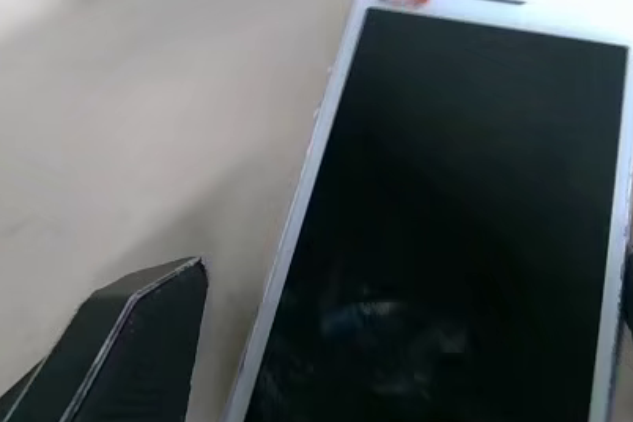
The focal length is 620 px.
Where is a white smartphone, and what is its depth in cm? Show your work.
Location: (418, 274)
Edges: (273, 269), (619, 307)
Apparent span = sqrt((619 - 273)^2 + (307 - 269)^2) = 348 px
Physical span: about 5.2 cm
Distance = focal length * physical span / apparent span = 620 * 5.2 / 348 = 9.3 cm
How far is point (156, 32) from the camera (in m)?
0.127
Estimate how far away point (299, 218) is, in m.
0.099
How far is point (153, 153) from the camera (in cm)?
11.7
